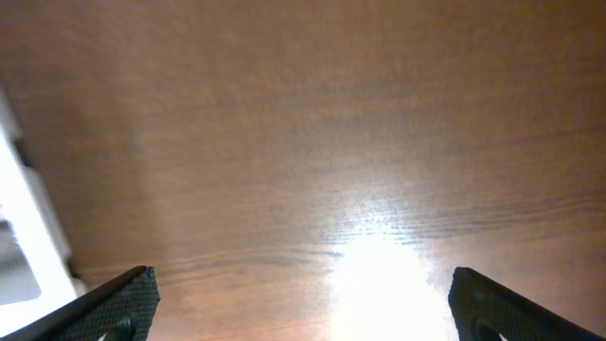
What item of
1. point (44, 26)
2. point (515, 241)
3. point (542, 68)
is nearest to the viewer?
point (44, 26)

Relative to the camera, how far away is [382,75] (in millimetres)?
245

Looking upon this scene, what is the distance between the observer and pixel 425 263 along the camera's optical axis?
0.310 meters

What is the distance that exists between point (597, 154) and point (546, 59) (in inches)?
4.59

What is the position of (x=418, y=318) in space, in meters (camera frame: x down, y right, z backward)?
(0.162, 0.128, -0.331)

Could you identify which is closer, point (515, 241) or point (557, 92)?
point (557, 92)

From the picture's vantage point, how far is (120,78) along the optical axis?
0.225 meters

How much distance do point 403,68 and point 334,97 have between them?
0.197 feet

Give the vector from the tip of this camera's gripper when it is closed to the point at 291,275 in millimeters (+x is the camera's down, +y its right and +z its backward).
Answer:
(67, -9, -200)

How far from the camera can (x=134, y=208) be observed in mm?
257

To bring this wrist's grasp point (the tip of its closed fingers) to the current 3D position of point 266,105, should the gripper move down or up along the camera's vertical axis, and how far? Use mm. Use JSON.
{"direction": "up", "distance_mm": 85}

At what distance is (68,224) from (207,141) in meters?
0.138

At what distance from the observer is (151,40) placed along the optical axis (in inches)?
8.64

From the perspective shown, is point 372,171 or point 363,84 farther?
point 372,171

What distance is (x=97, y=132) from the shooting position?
0.235 metres

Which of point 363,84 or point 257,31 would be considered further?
point 363,84

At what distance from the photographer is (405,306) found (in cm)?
32.4

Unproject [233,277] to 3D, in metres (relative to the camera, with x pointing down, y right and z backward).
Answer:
(0.101, -0.063, -0.288)

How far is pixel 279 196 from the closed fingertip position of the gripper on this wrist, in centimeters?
17.5

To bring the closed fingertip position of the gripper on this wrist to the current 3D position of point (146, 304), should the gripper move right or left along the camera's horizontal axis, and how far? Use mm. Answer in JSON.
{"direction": "left", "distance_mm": 45}

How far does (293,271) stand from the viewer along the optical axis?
294 millimetres

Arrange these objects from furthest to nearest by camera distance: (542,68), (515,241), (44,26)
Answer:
(515,241), (542,68), (44,26)

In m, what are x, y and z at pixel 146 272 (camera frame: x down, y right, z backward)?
(0.030, -0.045, -0.090)

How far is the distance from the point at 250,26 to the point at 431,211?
0.226m

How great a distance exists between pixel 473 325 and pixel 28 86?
29.7cm

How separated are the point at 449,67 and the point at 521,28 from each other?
6.5cm

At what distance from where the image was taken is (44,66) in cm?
21.7
